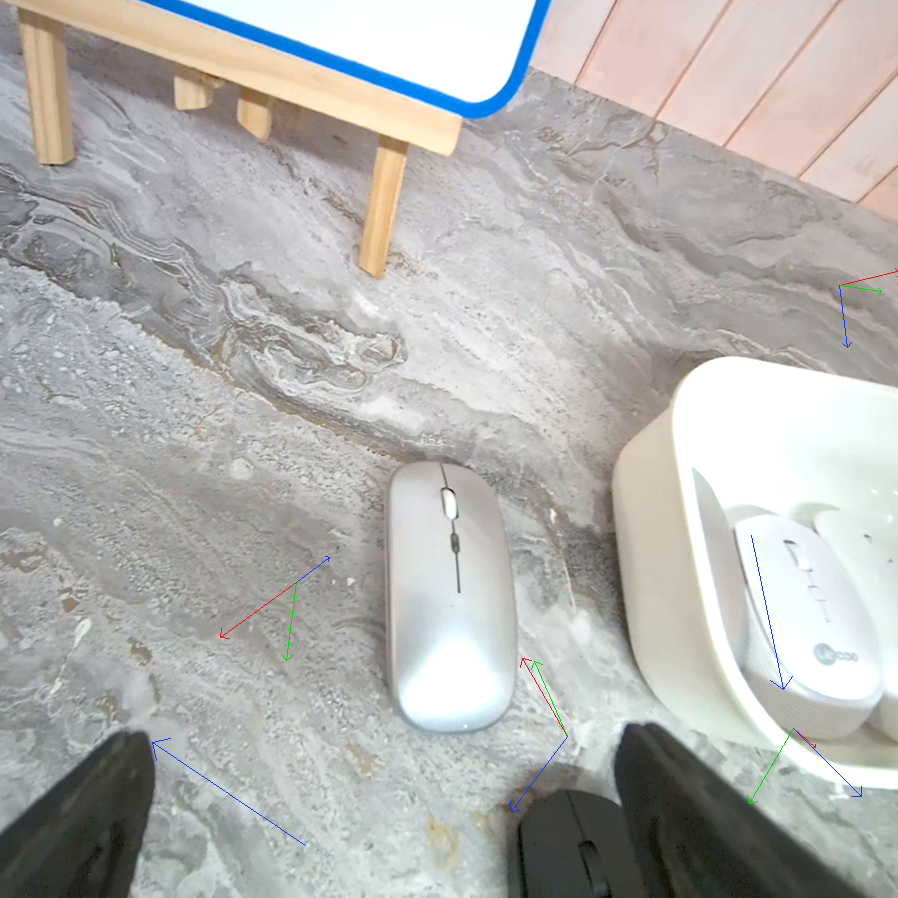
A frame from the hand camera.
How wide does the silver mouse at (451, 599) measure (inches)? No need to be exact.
2
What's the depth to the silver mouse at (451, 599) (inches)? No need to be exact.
8
